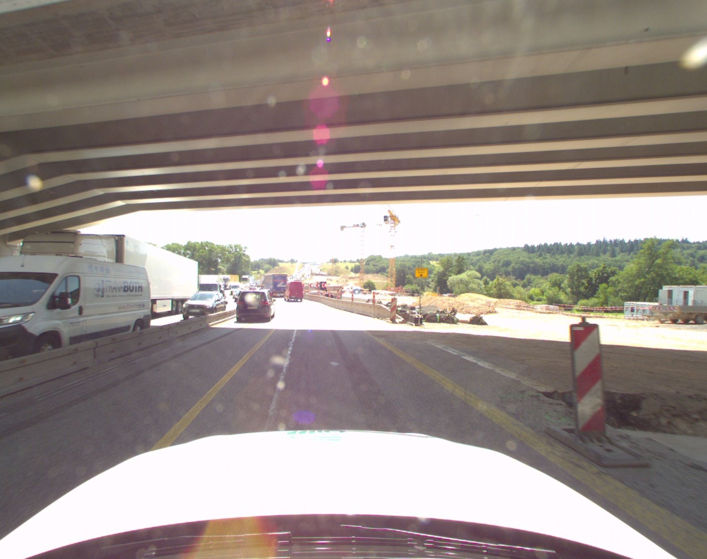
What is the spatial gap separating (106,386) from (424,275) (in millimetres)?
14092

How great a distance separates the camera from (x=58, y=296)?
718 cm

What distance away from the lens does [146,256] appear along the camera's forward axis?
1764 centimetres

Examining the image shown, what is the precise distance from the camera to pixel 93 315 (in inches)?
329

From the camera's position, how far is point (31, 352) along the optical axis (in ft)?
20.9

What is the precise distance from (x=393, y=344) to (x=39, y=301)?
28.6ft

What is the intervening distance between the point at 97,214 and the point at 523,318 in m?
31.5

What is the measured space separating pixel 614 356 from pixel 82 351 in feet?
41.9

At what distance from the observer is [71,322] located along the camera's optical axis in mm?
7469

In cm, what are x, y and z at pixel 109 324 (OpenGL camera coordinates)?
(-656, -119, -906)

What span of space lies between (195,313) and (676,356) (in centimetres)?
1918

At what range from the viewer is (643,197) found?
16.1 metres

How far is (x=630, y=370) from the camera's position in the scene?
319 inches

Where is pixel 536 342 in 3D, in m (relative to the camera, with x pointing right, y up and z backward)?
(5.81, -2.06, -12.63)

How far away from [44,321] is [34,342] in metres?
0.48

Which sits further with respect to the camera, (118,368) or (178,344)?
(178,344)

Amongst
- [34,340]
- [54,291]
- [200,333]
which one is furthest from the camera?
[200,333]

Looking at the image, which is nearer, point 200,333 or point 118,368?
point 118,368

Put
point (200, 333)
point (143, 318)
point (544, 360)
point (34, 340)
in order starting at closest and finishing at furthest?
point (34, 340)
point (544, 360)
point (143, 318)
point (200, 333)

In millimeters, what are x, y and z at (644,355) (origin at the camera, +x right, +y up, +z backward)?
(7806, -2088, -10981)

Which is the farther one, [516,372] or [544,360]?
[544,360]

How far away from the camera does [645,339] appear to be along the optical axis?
1664 cm

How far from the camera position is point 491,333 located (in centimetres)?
1512
